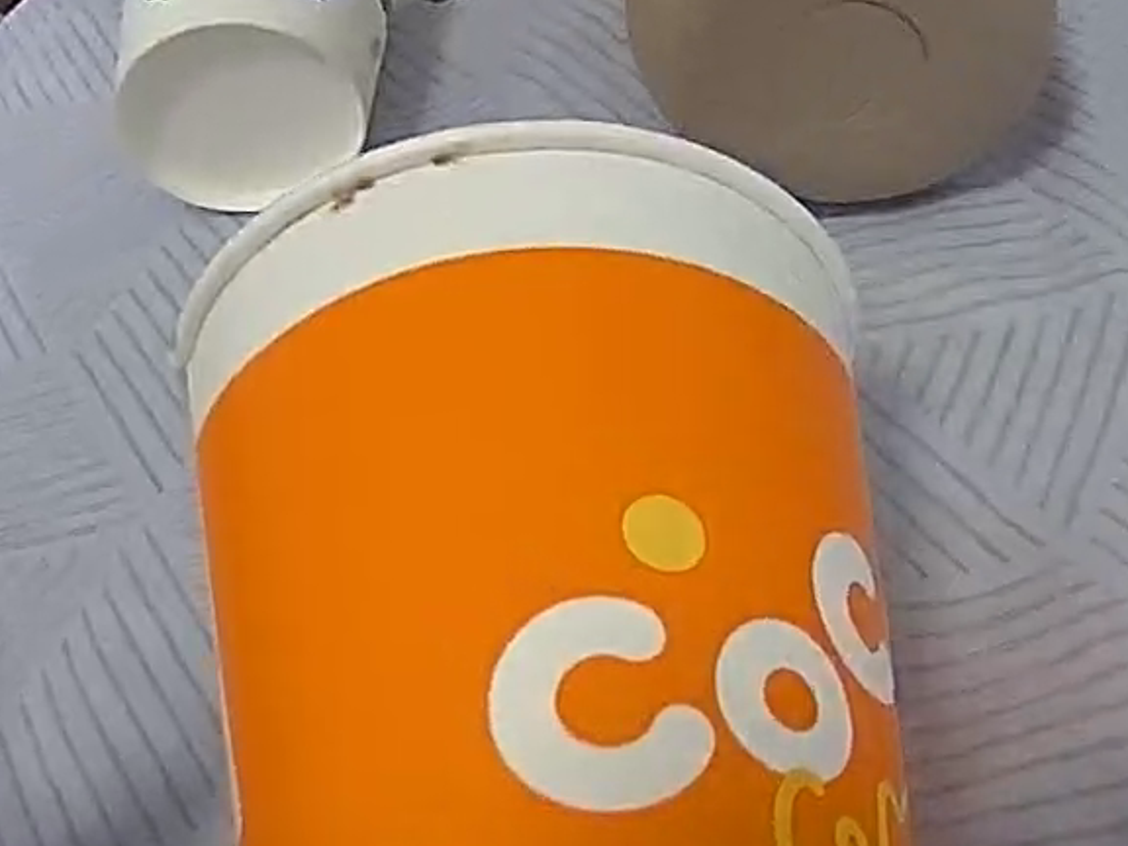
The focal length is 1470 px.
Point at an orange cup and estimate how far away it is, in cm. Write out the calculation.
Pixel: (521, 400)
Edge pixels: (233, 765), (892, 685)
Apparent span = sqrt((892 - 233)^2 + (765 - 685)^2) = 664 px
Physical span ≈ 6.0 cm
Distance from the camera = focal length * physical span / apparent span = 1470 * 6.0 / 664 = 13.3 cm
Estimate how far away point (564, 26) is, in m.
0.31
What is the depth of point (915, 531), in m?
0.21
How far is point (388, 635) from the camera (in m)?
0.12
